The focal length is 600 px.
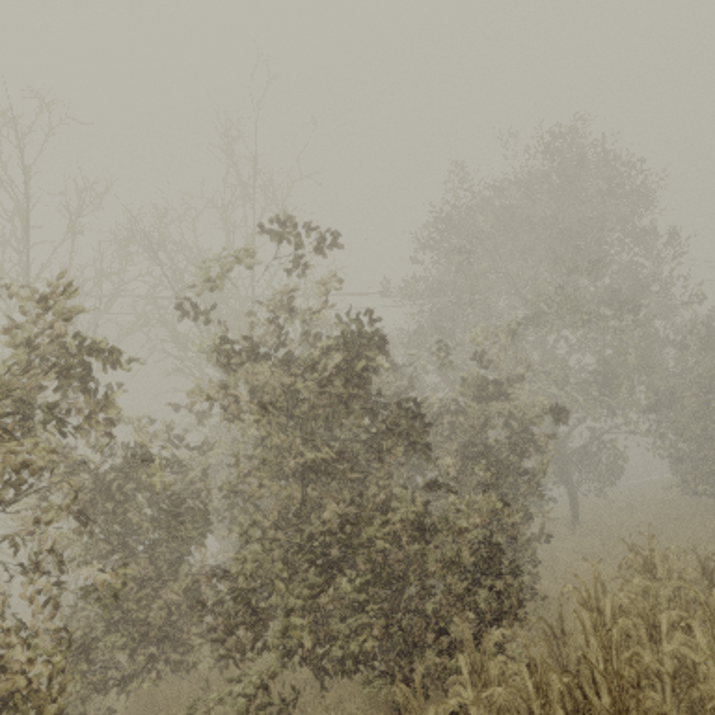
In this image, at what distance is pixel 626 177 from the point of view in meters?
19.7

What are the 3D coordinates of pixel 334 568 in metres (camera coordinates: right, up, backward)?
(-0.22, -2.62, -7.97)

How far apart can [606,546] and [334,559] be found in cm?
1188

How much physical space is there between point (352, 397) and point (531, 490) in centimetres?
704

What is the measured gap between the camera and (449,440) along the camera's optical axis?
12364 millimetres

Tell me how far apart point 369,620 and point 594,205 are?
48.4 feet

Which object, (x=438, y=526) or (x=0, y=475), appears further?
(x=438, y=526)

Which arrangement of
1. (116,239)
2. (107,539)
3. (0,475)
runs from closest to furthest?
(0,475) → (107,539) → (116,239)

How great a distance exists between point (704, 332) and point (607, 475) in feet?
23.2

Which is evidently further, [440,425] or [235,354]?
[440,425]

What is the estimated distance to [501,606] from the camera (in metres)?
7.67

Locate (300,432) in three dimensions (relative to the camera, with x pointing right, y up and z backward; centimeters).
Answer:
(-63, -88, -762)

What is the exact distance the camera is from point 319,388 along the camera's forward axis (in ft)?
23.0

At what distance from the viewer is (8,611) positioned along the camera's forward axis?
15.9 meters

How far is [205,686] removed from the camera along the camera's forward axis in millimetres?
10819

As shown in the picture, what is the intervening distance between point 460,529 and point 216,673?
250 inches

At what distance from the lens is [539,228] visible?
19.4 metres

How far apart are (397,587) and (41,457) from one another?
16.3 feet

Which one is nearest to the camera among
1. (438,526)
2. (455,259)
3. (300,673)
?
(438,526)

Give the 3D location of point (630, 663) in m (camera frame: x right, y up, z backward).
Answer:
(2.23, -2.44, -4.85)

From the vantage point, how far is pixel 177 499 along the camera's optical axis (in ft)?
31.5

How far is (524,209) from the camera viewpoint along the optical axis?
18.4 m

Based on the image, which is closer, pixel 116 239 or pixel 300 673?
pixel 300 673
